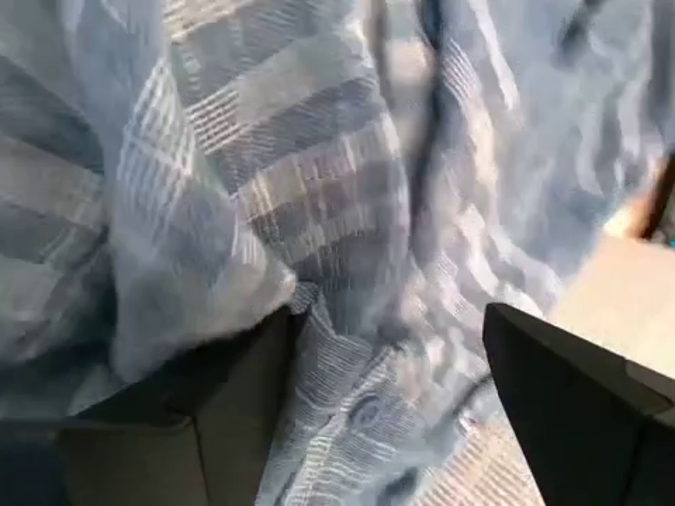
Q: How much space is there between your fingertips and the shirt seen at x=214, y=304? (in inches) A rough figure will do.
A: 2 inches
